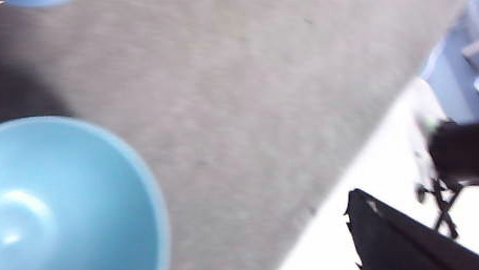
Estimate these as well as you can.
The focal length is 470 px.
(1) How far ahead of the fingertips is the bowl at (62,243), measured along the gripper's pointing direction (cm)?
Solution: 10.3
(2) Determine the lateral and vertical displacement of the end effector required to align it with the bowl at (62,243) in the gripper frame. Report lengths in cm. Positive means right and up.
Solution: (-5.7, -9.2)
